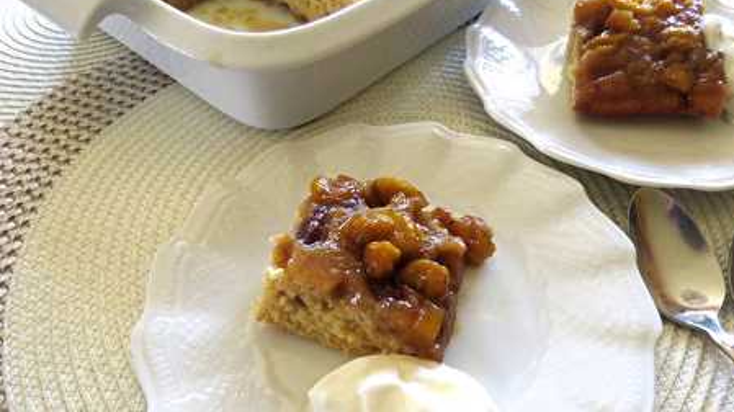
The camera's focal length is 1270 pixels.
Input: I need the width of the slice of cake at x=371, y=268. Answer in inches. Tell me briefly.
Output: Probably around 2.4 in.
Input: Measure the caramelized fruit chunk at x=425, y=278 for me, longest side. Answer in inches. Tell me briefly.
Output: About 0.7 in.
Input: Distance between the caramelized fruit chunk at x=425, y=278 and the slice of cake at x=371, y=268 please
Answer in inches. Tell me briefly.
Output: It's about 0.8 in.
